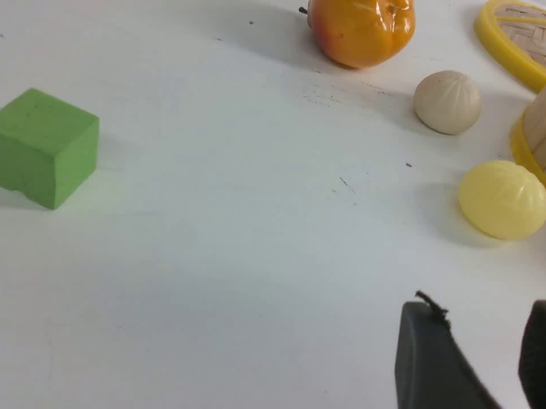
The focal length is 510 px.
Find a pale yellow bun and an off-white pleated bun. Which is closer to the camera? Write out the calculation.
Pale yellow bun: at (503, 199), depth ≈ 30.9 cm
Off-white pleated bun: at (448, 103), depth ≈ 37.8 cm
Depths: 30.9 < 37.8
Answer: pale yellow bun
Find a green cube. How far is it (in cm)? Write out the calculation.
Position in the image: (41, 146)
Opposite edges: (18, 190), (59, 99)
Size in pixels = √((59 - 18)² + (190 - 99)²) = 100 px
Real size ≈ 4.6 cm
Depth = focal length · real size / size in pixels = 510 · 4.6 / 100 = 23.5 cm
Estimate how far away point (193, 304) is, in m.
0.230
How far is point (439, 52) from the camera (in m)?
0.504
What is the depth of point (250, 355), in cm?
22.2
